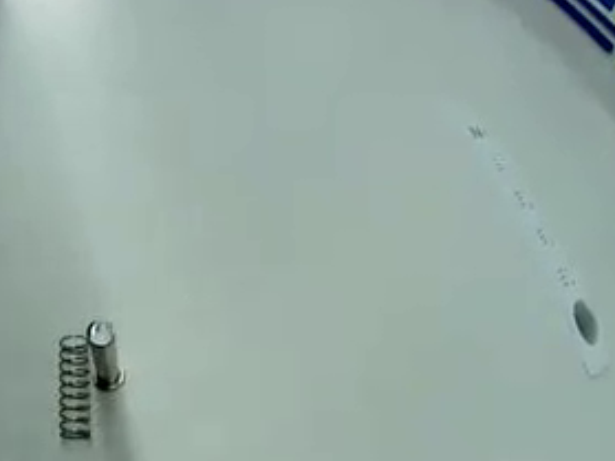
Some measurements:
**nearer the camera? the surface at column 364, row 93 or the surface at column 325, row 228**
the surface at column 325, row 228

**nearer the camera? the surface at column 5, row 298 or the surface at column 554, row 448**
the surface at column 5, row 298

**nearer the camera? the surface at column 278, row 65 or the surface at column 27, row 135**
the surface at column 27, row 135

**distance camera the surface at column 378, row 40
(in cm)**
approximately 51.9 cm

**Distance, the surface at column 378, row 40 to the surface at column 364, row 93? (in cm)**
approximately 13.5 cm

**need distance the surface at column 554, row 448 to the surface at column 278, row 65
(in cm)**
approximately 38.2 cm

**The surface at column 325, row 228 from the surface at column 5, row 298, distance? (in cm)**
approximately 20.2 cm

